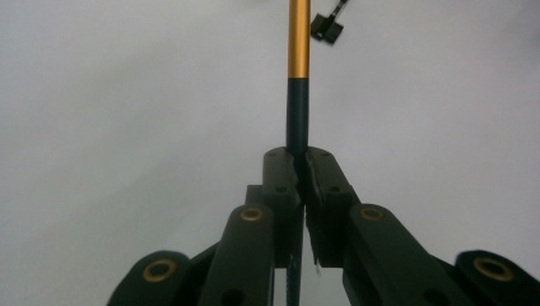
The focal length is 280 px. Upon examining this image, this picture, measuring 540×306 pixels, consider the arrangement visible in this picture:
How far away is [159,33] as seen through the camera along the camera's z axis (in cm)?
19.3

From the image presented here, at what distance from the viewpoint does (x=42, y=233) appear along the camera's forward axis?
0.445ft

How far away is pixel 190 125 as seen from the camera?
0.172m

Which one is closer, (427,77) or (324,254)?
(324,254)

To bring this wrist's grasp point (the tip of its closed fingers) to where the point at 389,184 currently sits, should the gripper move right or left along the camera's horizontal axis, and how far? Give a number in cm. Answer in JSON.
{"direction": "right", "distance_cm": 6.9}

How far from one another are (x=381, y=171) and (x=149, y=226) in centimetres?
14.7

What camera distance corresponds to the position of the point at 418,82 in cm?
22.3

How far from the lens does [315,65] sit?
209 mm

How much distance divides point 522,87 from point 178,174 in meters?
0.300

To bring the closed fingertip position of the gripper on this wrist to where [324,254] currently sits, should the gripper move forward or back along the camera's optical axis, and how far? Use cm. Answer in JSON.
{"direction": "back", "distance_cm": 4.5}

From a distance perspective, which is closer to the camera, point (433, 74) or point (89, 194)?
point (89, 194)

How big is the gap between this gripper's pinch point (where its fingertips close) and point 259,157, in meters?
0.063

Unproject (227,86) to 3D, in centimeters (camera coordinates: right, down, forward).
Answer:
(-2.8, -4.5, 18.8)

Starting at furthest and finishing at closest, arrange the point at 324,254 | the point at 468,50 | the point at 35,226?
1. the point at 468,50
2. the point at 35,226
3. the point at 324,254

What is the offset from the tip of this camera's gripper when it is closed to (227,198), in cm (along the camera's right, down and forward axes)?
(-3.5, 2.0, 4.7)

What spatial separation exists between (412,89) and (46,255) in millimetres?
258

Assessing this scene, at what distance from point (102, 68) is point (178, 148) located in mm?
75

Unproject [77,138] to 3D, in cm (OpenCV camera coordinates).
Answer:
(-11.0, -0.8, 15.6)

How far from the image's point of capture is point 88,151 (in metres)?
0.155

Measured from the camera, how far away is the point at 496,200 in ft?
0.636

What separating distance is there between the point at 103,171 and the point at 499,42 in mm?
351

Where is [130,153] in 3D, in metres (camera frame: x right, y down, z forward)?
(-0.080, 0.001, 0.158)

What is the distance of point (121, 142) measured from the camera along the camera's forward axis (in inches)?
6.29

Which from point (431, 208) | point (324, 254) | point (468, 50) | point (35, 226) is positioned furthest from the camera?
point (468, 50)

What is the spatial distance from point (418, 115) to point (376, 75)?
0.145ft

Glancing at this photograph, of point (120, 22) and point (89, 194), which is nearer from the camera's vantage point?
point (89, 194)

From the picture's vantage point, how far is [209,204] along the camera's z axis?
0.156 m
